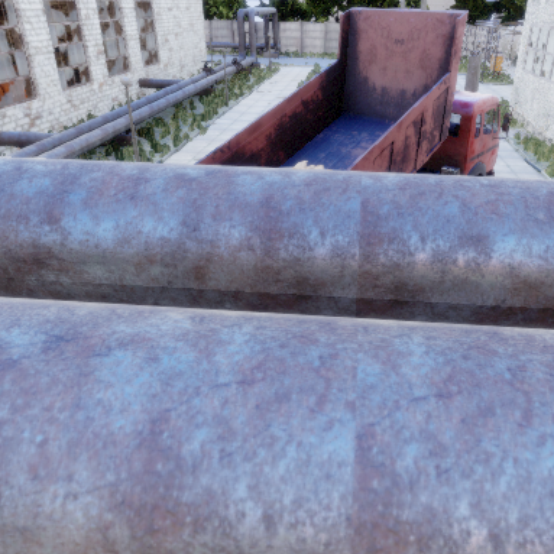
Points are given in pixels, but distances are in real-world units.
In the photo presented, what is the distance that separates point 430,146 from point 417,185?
8.79 metres

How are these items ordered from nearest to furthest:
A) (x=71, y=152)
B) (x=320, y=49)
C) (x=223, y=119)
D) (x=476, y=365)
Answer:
(x=476, y=365) < (x=71, y=152) < (x=223, y=119) < (x=320, y=49)

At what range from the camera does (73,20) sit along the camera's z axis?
79.1 feet

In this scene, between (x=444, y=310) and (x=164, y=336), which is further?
(x=444, y=310)

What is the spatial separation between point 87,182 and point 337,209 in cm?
92

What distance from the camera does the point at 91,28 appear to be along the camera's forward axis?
2427 cm

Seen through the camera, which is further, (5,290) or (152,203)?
(5,290)

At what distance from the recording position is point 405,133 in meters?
8.52

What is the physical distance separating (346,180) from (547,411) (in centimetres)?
109

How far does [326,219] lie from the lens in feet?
5.14

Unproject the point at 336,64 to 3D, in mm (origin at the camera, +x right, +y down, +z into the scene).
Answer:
(1479, -5305, 10803)

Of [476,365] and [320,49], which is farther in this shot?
[320,49]

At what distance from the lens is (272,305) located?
1729 mm

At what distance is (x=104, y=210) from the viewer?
1695 millimetres

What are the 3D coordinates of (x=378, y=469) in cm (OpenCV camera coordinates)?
(16, 29, 75)

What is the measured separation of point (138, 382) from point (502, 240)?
1191 mm

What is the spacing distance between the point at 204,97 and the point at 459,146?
76.1 ft

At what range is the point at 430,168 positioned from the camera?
486 inches

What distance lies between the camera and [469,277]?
1499 millimetres

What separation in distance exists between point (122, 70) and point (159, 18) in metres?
5.63

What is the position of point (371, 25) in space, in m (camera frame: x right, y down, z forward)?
(2.25, -6.05, 10.21)

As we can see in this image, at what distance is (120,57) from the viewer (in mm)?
27626

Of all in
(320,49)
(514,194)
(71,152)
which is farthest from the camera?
(320,49)
